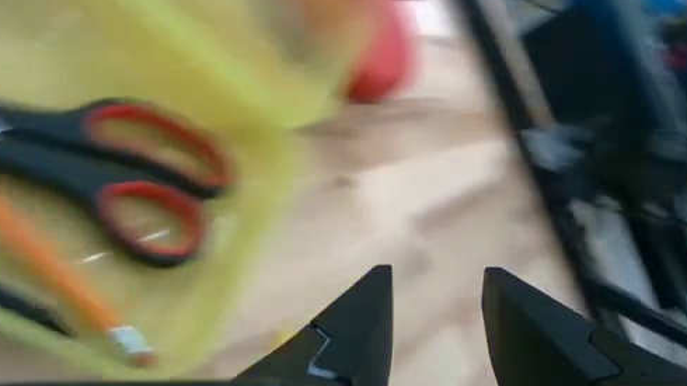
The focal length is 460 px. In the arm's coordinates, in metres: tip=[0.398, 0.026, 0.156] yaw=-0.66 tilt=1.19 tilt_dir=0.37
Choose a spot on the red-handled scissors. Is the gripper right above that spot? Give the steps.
Red-handled scissors: at (46, 146)
Where the gripper would land: (143, 372)
Error right in the image ≈ -0.066 m
Error up in the image ≈ 0.074 m
Image right, in the arm's axes = (cos(yaw), sin(yaw)) = (cos(-0.66), sin(-0.66)) = (0.790, -0.613)
Image up, in the arm's axes = (-sin(yaw), cos(yaw)) = (0.613, 0.790)
Move = error right × image right + error up × image up = -0.066 × (0.790, -0.613) + 0.074 × (0.613, 0.790) = (-0.007, 0.099) m
Target = tip + move = (0.398, 0.026) + (-0.007, 0.099) = (0.391, 0.125) m
Length of the move = √((-0.007)² + 0.099²) = 0.099 m
Lined up (within 0.02 m)? 0.099 ≥ 0.02, so no
